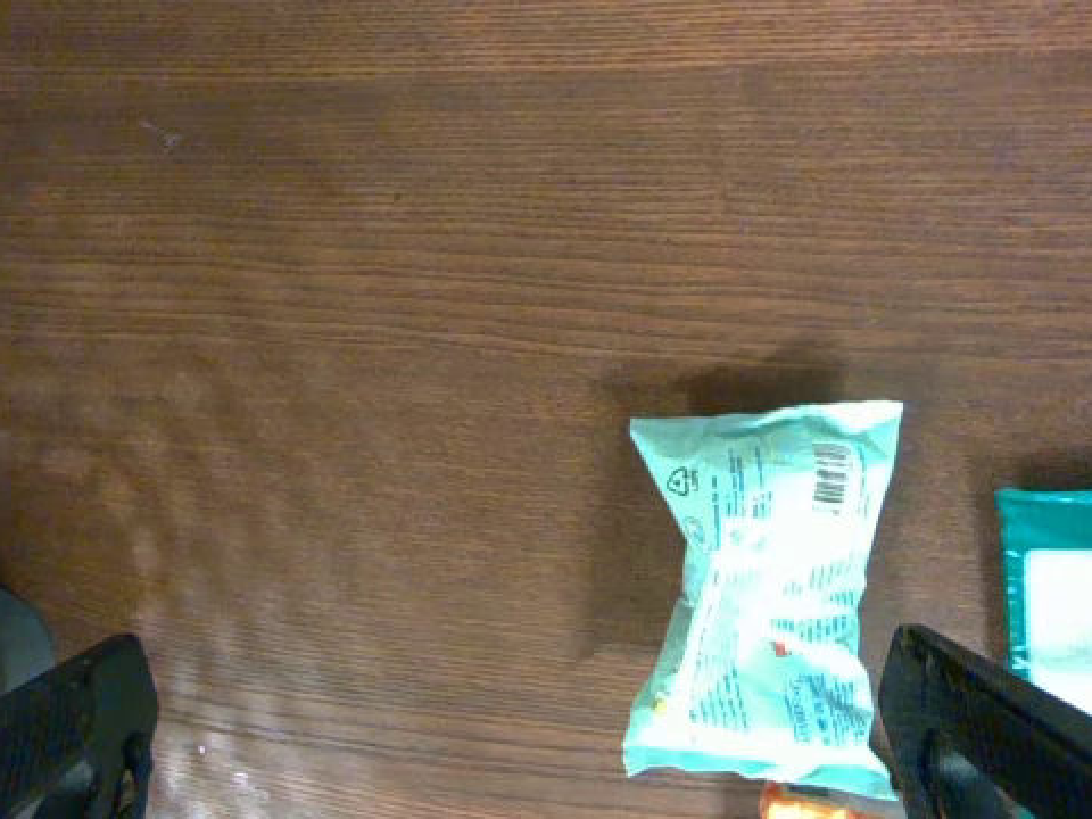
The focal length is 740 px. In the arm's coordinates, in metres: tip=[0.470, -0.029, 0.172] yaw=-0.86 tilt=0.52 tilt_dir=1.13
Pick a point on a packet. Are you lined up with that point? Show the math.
Packet: pixel (756, 706)
Where the gripper would land: (629, 512)
Error right in the image ≈ 0.042 m
Error up in the image ≈ -0.054 m
Image right, in the arm's axes = (cos(yaw), sin(yaw)) = (cos(-0.86), sin(-0.86)) = (0.652, -0.758)
Image up, in the arm's axes = (-sin(yaw), cos(yaw)) = (0.758, 0.652)
Move = error right · image right + error up · image up = 0.042 · (0.652, -0.758) + (-0.054) · (0.758, 0.652) = (-0.014, -0.067) m
Goal = tip + move = (0.470, -0.029) + (-0.014, -0.067) = (0.456, -0.096) m
Length of the move = √((-0.014)² + (-0.067)²) = 0.068 m
Lined up (within 0.02 m)? 0.068 ≥ 0.02, so no
